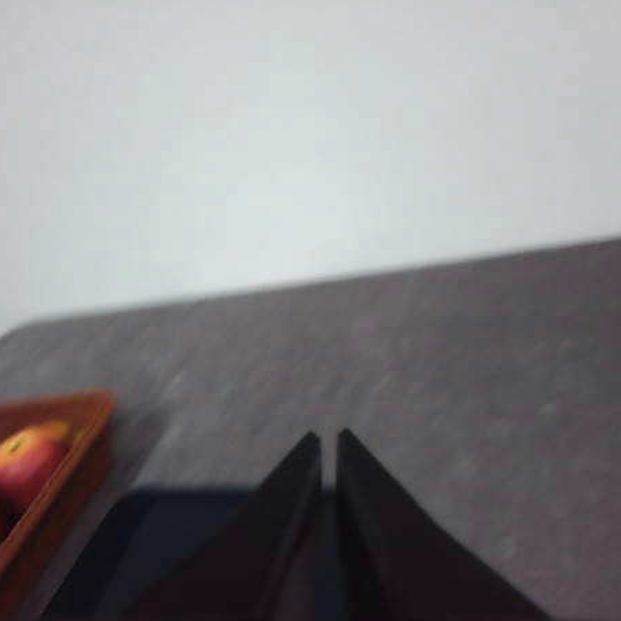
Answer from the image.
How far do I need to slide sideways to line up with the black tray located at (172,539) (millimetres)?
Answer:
125 mm left
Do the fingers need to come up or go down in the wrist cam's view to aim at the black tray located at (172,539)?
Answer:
down
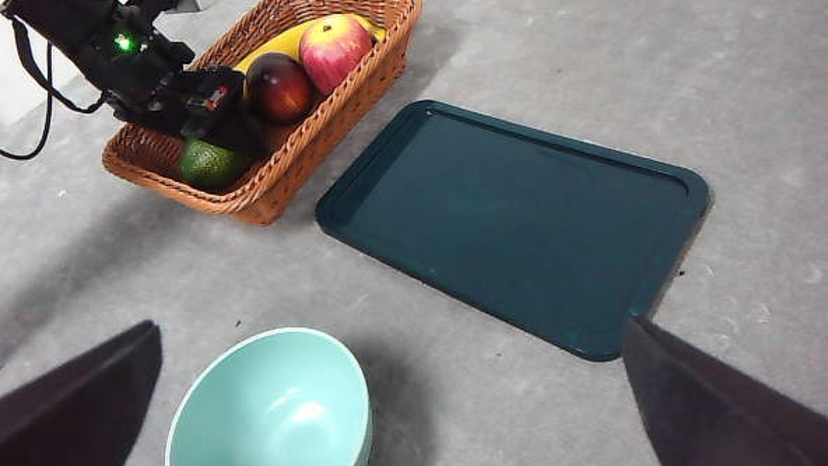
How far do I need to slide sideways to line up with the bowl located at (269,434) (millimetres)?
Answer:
78 mm left
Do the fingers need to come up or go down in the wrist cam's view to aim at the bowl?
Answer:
down
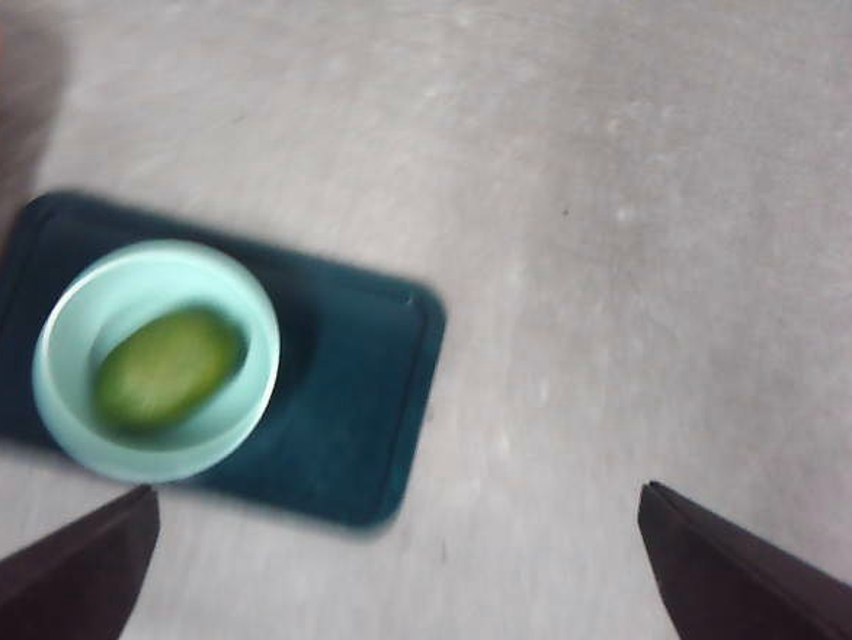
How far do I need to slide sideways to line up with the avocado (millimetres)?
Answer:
120 mm left
